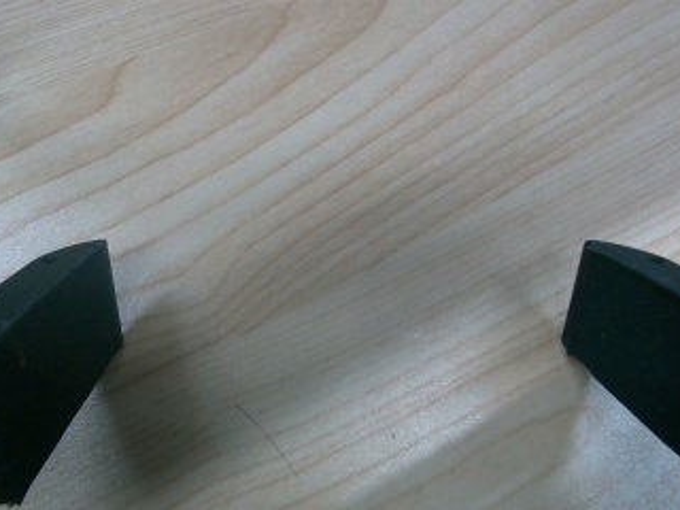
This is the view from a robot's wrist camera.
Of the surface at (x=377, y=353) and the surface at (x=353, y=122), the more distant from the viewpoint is the surface at (x=353, y=122).
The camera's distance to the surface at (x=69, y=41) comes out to 134 millimeters.
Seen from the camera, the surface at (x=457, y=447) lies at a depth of 96 millimeters.
